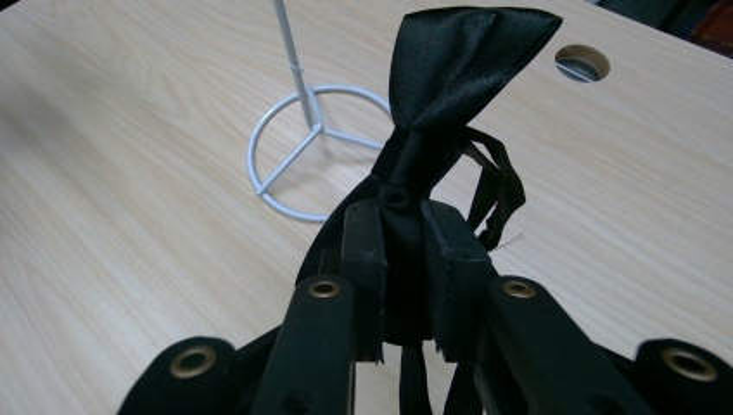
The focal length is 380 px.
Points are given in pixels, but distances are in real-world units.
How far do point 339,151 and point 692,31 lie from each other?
95.9cm

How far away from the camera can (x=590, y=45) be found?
36.0cm

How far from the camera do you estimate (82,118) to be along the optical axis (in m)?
0.351

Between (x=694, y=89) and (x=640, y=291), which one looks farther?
(x=694, y=89)

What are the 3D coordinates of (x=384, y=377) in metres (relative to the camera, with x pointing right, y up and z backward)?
(0.012, -0.110, -0.241)

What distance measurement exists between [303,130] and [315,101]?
0.091ft

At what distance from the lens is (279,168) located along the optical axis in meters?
0.295

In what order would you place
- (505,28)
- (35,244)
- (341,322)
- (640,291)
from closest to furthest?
(341,322) < (505,28) < (640,291) < (35,244)

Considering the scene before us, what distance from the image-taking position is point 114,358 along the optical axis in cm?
25.6

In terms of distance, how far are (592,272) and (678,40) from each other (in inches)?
10.43

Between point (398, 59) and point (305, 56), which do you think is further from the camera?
point (305, 56)

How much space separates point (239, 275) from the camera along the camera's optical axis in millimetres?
278

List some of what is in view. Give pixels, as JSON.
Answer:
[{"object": "black satin bow tie", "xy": [450, 78]}]

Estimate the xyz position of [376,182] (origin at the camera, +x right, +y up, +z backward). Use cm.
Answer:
(0.3, 0.7, -10.4)

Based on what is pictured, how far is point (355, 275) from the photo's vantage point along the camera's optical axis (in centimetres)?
7.3

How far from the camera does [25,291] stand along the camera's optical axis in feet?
0.918

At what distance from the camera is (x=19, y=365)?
0.842 ft

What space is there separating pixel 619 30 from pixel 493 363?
16.86 inches
